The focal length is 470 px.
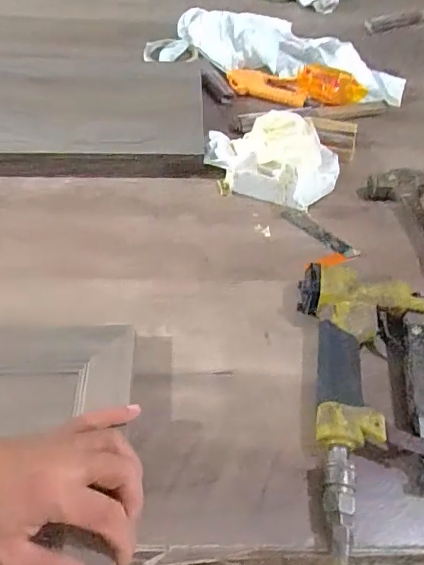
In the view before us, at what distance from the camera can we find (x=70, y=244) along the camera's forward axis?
524 mm

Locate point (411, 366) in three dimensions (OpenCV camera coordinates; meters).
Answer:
(0.172, 0.072, 0.402)

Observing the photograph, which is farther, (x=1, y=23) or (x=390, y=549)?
(x=1, y=23)

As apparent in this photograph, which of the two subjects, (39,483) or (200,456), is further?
(200,456)

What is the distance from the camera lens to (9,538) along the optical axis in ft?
0.94

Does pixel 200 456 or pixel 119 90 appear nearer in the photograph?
pixel 200 456

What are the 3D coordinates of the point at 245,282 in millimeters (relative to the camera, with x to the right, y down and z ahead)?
(35, 0, 495)

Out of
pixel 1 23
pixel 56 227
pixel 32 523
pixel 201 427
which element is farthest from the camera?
pixel 1 23

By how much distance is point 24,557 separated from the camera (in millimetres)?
287

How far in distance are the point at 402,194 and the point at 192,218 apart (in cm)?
24.8

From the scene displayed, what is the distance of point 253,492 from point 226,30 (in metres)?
0.69

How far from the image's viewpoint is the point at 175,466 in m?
0.37

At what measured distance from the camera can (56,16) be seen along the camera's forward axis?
2.891ft

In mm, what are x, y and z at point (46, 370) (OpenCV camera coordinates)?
(-144, 76, 404)

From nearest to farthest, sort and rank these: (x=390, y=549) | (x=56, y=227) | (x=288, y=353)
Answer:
(x=390, y=549) → (x=288, y=353) → (x=56, y=227)

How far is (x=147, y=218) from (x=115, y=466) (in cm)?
30.4

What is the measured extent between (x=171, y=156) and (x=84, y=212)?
125mm

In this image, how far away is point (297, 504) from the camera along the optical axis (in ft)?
1.14

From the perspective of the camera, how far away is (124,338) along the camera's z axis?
0.42 meters

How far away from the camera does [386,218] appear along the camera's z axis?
0.54 metres

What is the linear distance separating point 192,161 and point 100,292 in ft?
0.69

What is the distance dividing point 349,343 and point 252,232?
185 millimetres

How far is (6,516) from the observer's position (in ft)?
0.94
